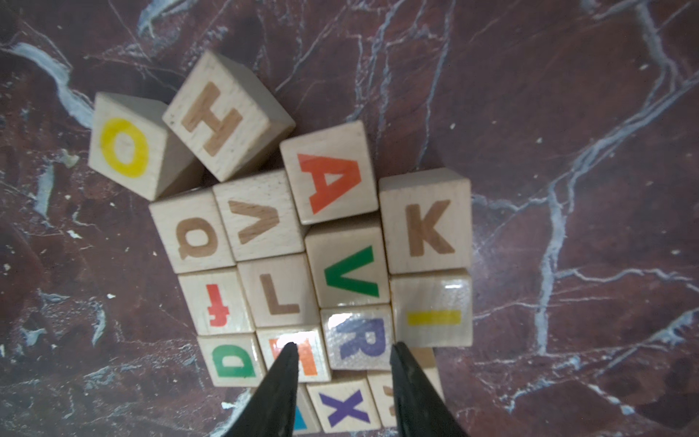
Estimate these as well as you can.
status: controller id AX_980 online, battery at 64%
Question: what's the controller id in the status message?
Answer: the controller id is AX_980.

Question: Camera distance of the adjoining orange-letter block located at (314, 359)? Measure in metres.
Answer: about 0.11 meters

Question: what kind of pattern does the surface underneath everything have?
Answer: it's dark reddish-brown with pale, branching veins like marble.

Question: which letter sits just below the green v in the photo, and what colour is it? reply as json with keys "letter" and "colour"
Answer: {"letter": "R", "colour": "purple"}

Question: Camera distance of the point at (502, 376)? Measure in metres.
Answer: about 0.13 meters

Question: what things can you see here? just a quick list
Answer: wooden letter cubes, dark veined surface, two black gripper tips

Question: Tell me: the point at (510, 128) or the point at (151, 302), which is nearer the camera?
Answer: the point at (510, 128)

